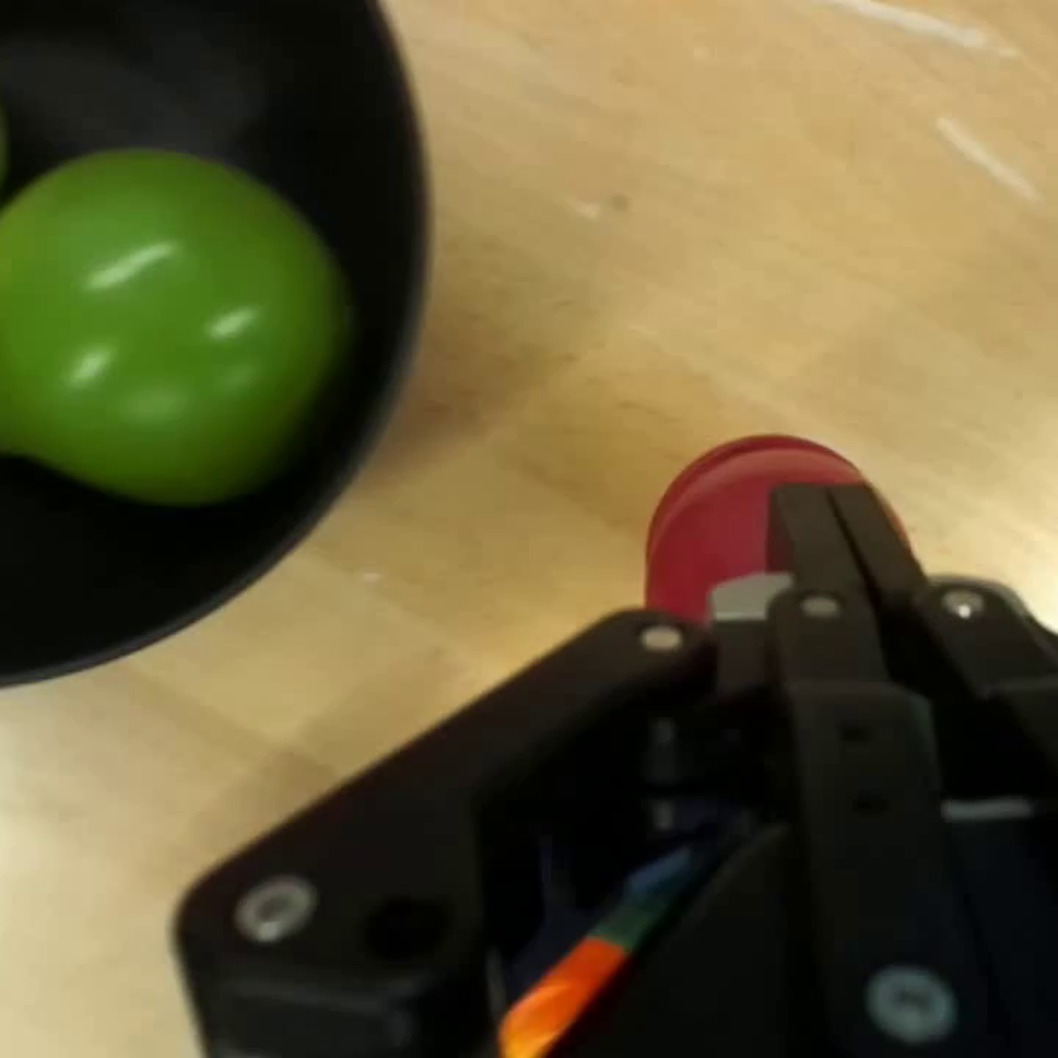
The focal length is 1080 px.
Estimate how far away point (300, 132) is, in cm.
23.3
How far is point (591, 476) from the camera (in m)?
0.27
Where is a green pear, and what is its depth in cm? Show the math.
Position in the image: (118, 350)
Endpoints: (70, 476), (161, 153)
Apparent size = sqrt((161 - 70)^2 + (476 - 153)^2) = 336 px
True size: about 6.3 cm
Depth = focal length * true size / apparent size = 1080 * 6.3 / 336 = 20.2 cm
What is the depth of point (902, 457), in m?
0.28
